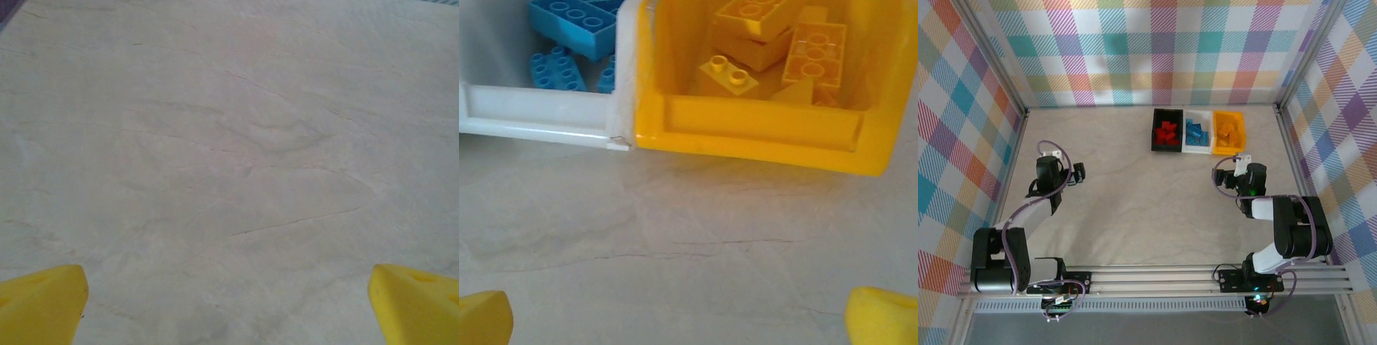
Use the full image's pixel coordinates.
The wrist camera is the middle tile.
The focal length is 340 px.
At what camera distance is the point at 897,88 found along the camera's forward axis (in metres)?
0.145

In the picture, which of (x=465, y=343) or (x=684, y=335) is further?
(x=684, y=335)

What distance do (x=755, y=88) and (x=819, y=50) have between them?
67mm

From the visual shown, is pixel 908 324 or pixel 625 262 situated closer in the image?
pixel 908 324

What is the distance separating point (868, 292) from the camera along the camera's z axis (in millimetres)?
86

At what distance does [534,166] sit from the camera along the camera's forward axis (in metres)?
0.211

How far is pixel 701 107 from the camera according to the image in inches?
6.42

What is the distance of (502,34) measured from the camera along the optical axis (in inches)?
8.81

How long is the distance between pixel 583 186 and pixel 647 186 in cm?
4.0

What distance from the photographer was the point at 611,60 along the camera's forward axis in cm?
23.0

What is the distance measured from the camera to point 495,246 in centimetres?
17.7

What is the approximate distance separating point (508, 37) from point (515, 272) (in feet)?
0.535

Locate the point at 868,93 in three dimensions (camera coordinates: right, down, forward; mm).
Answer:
(87, -38, 167)

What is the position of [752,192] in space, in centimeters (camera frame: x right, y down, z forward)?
(3.5, 1.1, 18.5)

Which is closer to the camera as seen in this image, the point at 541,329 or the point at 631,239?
the point at 541,329

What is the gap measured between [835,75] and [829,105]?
2.0 cm

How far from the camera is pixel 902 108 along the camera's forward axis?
0.146 metres
